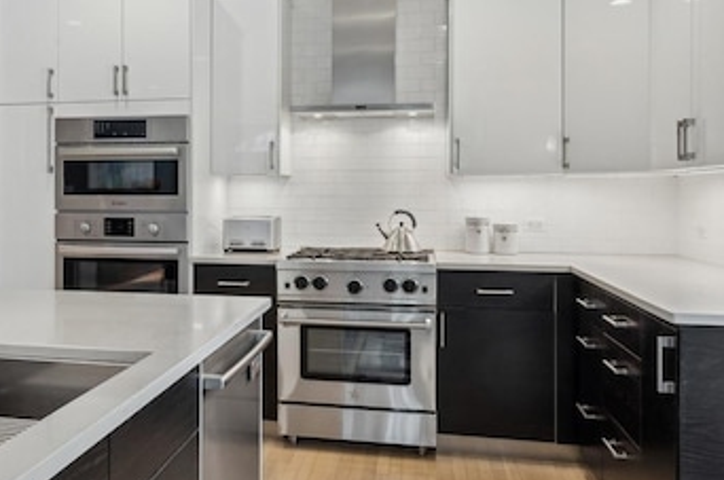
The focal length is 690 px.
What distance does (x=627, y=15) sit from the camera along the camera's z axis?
3.39m

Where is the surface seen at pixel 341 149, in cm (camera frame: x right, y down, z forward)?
(-13, -54, 405)

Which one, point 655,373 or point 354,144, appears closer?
point 655,373

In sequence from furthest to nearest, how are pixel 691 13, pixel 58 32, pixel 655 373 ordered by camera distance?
pixel 58 32 → pixel 691 13 → pixel 655 373

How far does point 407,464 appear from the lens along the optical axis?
3.40 m

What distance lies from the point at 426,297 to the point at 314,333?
1.90ft

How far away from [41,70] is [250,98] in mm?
1137

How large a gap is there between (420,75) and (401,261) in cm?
117

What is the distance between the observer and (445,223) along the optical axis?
13.2 feet

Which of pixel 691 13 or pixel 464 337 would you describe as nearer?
pixel 691 13

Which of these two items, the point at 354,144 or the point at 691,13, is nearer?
the point at 691,13

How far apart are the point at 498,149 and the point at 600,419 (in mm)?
1383

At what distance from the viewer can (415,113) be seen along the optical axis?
3825mm

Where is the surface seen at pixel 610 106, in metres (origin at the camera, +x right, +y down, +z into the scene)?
(1.17, -0.65, 3.49)

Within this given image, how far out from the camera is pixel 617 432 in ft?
9.16

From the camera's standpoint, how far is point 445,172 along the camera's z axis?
4.02 metres

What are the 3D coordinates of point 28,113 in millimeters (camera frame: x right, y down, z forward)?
(-1794, -681, 3498)

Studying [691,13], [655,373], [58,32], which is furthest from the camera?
[58,32]

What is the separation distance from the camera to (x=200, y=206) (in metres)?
3.61

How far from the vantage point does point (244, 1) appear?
371 cm

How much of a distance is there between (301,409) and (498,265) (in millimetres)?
1190

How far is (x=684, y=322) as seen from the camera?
84.2 inches

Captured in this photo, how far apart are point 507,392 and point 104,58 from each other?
2.62 metres
